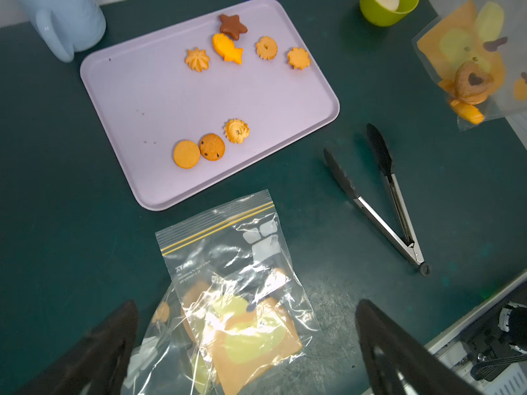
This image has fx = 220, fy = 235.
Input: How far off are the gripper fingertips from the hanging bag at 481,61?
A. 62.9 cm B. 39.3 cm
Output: B
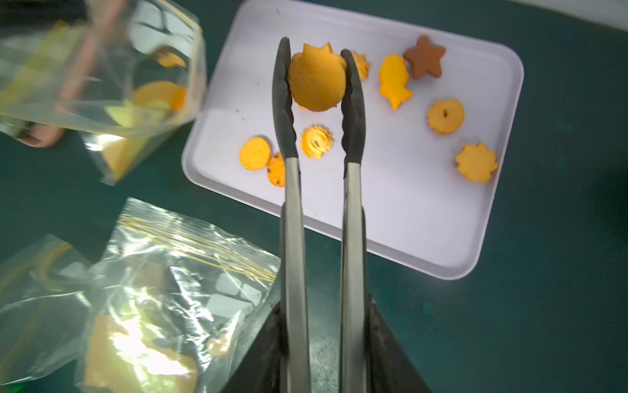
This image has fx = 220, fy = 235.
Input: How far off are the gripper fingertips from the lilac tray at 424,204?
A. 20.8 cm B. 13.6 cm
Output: A
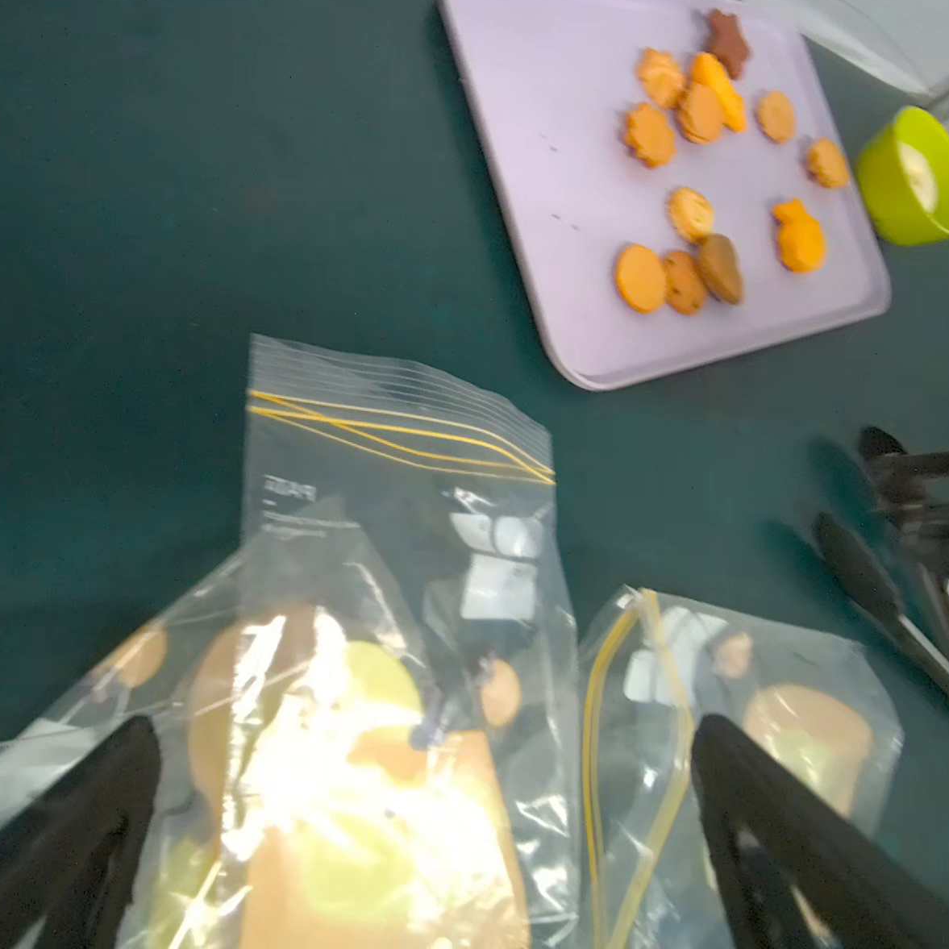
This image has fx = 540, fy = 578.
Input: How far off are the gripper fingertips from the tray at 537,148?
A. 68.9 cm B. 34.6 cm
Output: B
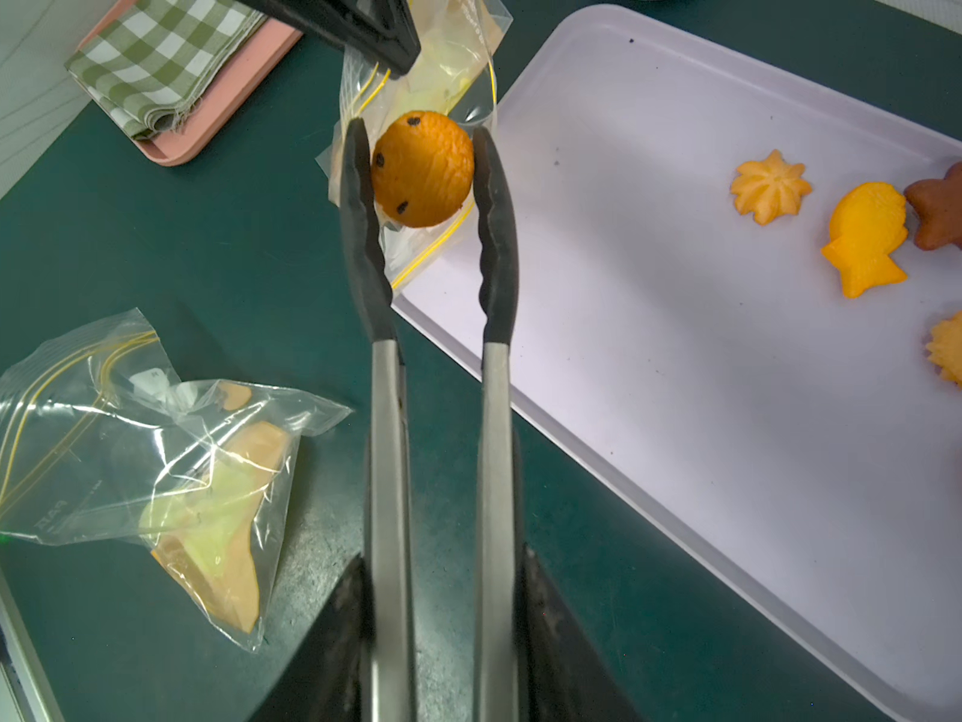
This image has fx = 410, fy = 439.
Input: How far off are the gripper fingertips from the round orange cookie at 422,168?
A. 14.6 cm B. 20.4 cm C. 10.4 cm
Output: C
